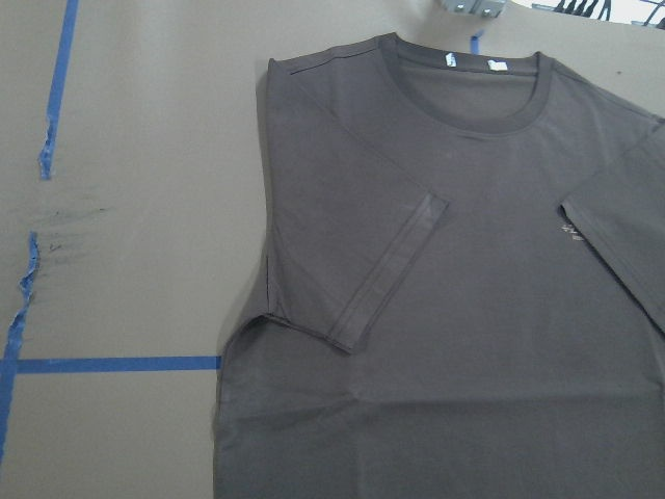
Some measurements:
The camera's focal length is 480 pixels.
how about the surface at (x=57, y=420), is it farther than 9 inches from the camera -> yes
Next, the distance between the surface at (x=18, y=245) and the surface at (x=57, y=420). (Unit: inches) -> 5.2
Is the surface at (x=18, y=245) at a shallower depth than the surface at (x=427, y=132)? -> yes
How far from the surface at (x=427, y=132) is the surface at (x=467, y=135)? (Unit: inches) -> 1.6
Tell me the distance between the camera and the surface at (x=260, y=153). (Unit: inches) -> 16.9
Say the depth of the surface at (x=319, y=98). (Unit: inches) -> 18.1
